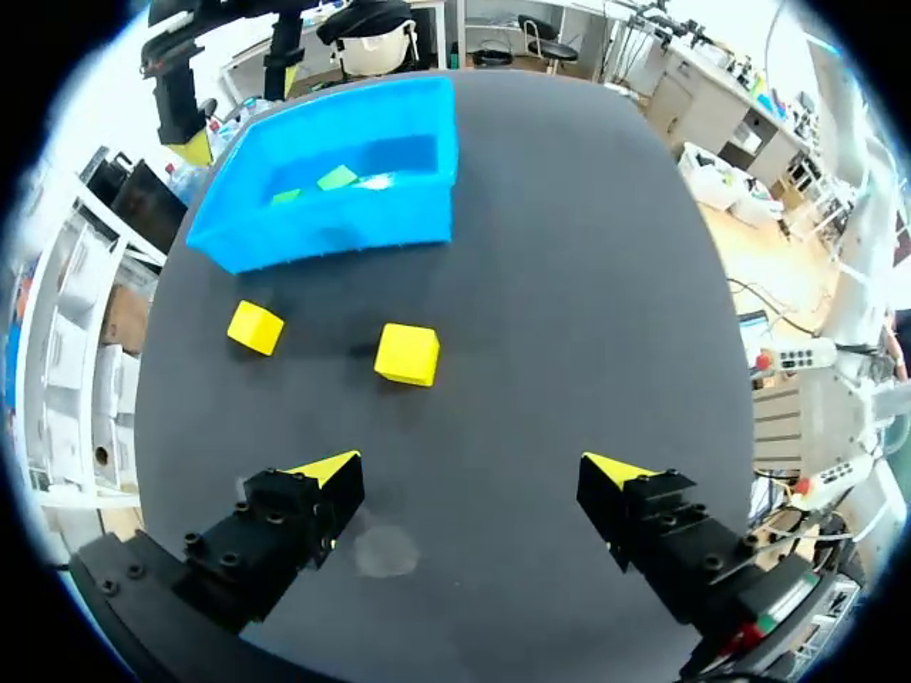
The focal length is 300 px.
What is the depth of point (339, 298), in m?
0.214
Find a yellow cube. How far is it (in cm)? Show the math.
Location: (409, 349)
Edges: (402, 382), (412, 326)
Apparent size = sqrt((412 - 402)^2 + (382 - 326)^2) = 57 px
Actual size ≈ 3.3 cm
Distance from the camera = focal length * actual size / apparent size = 300 * 3.3 / 57 = 17.4 cm
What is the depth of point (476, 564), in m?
0.162
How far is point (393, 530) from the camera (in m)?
0.169
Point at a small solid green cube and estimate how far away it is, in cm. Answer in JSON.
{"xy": [339, 177], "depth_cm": 20.4}
